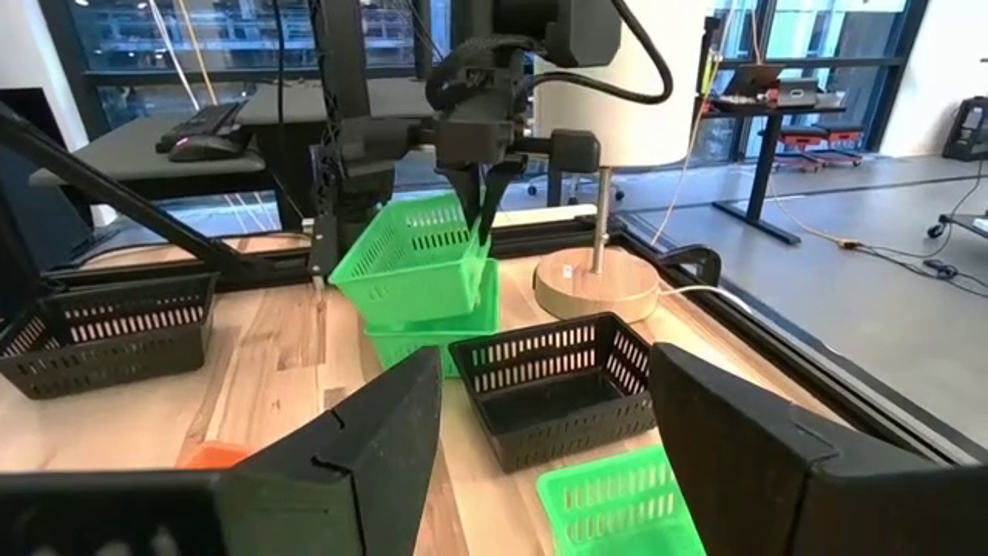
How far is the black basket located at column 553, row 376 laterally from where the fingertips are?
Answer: Right: 0.032 meters
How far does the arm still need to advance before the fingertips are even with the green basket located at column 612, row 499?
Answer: 0.139 meters
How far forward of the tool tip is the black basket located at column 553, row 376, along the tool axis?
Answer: 0.297 meters
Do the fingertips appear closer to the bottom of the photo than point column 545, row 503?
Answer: No
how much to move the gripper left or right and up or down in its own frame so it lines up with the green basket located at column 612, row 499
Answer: Right: 0.054 meters; down: 0.175 meters
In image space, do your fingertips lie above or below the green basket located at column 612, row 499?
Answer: Above
